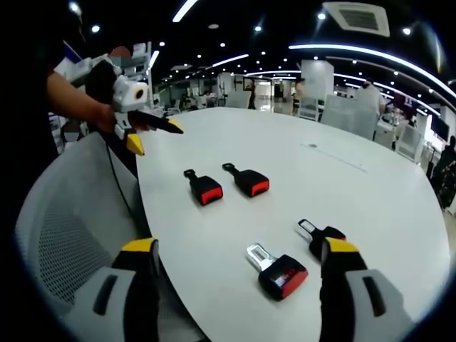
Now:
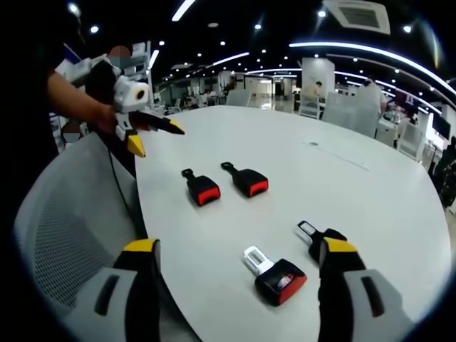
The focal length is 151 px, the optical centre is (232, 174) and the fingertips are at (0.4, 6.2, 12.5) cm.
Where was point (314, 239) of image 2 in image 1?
[314, 236]
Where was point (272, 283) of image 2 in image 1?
[275, 278]
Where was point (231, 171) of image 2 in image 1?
[233, 172]
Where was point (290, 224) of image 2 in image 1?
[290, 222]
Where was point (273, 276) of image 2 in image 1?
[276, 271]
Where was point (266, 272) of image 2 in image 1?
[268, 268]
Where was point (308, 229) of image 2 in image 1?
[308, 227]
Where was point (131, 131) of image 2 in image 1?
[130, 130]
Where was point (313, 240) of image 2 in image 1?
[313, 237]
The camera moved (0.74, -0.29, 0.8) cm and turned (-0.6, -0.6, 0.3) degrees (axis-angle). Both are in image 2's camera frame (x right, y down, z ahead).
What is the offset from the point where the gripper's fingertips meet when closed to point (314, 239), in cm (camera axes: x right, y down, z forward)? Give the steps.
In image 1: (314, 236)
Lens distortion: too large to triangulate
Estimated depth ~ 17.8 cm
Right of the camera ~ 11.7 cm
Down from the camera ~ 9.2 cm
From the fingertips = (right, down, depth) - fingertips = (11.7, 9.2, 17.8) - (0.4, 6.2, 12.5) = (11.3, 3.0, 5.3) cm
Would the fingertips close on that exact spot? no
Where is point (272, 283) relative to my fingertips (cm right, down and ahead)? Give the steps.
In image 1: (275, 278)
Lens distortion: too large to triangulate
Estimated depth ~ 12.8 cm
Right of the camera ~ 4.3 cm
Down from the camera ~ 11.7 cm
From the fingertips = (right, down, depth) - fingertips = (4.3, 11.7, 12.8) - (0.4, 6.2, 12.5) = (3.9, 5.5, 0.3) cm
Would the fingertips close on that exact spot? no
